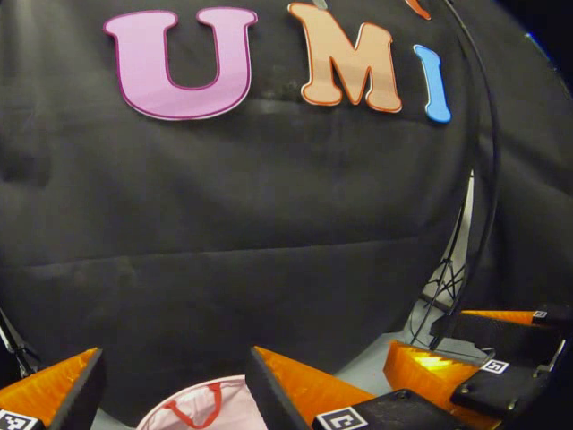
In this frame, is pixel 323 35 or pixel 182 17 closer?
pixel 182 17

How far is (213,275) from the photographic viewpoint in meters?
0.546

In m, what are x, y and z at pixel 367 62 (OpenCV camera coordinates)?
(0.238, -0.401, 0.585)

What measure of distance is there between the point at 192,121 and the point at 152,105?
8.2 centimetres

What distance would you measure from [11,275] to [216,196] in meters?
0.459

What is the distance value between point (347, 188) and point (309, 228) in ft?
0.458

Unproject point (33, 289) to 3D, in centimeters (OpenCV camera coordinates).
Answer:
(-47.6, 17.2, 37.4)

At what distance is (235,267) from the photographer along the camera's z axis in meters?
0.563

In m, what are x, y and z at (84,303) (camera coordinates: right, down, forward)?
(-0.383, 0.204, 0.432)

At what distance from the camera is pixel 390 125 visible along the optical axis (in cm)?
66.4

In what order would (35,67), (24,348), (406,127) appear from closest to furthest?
1. (35,67)
2. (24,348)
3. (406,127)

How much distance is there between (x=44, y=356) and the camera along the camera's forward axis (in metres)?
0.404

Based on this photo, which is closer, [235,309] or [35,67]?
[35,67]

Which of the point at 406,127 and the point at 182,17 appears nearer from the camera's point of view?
the point at 182,17

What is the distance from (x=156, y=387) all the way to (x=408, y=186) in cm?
85.0

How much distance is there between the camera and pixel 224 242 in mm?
546

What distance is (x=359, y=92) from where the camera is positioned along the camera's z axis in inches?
23.37

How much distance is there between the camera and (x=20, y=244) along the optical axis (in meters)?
0.352

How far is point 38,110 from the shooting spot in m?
0.336

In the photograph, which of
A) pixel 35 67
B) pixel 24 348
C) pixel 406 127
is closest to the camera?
pixel 35 67

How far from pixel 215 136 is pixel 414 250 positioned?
56.9 centimetres

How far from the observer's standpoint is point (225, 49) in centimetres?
46.6

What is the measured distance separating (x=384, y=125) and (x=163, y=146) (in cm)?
52.2
